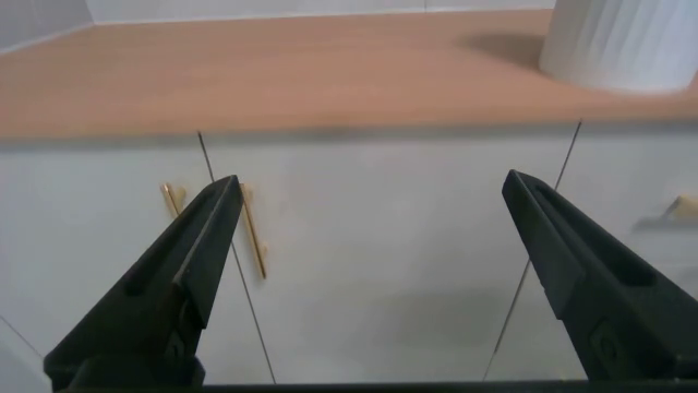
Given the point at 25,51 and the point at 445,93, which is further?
the point at 25,51

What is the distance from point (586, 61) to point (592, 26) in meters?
0.03

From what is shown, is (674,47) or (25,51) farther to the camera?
(25,51)

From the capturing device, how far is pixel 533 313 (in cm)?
55.8

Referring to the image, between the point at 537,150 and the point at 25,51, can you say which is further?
the point at 25,51

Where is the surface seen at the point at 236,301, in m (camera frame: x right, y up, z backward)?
(-0.167, -0.153, -0.540)

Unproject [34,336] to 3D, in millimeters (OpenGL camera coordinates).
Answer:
(-528, -229, -596)

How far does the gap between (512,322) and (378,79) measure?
0.44 meters

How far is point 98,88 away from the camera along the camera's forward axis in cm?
41.3

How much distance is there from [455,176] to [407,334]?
32.1 centimetres

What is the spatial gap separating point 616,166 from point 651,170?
45 mm

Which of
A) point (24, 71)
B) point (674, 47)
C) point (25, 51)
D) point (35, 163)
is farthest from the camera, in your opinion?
point (25, 51)

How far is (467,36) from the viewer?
594 millimetres

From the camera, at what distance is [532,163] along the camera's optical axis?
0.38 metres

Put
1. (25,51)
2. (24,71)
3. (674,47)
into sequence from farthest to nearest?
(25,51) → (24,71) → (674,47)

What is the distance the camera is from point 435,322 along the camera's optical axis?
571 millimetres

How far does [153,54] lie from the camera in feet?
1.84

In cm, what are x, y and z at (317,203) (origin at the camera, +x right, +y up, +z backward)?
(-3.3, -0.3, -41.8)

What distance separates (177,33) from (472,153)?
0.64 metres

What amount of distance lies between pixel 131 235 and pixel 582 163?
0.55m

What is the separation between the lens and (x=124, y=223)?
1.441 ft

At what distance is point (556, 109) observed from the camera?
0.34 metres

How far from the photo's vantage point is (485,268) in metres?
0.49
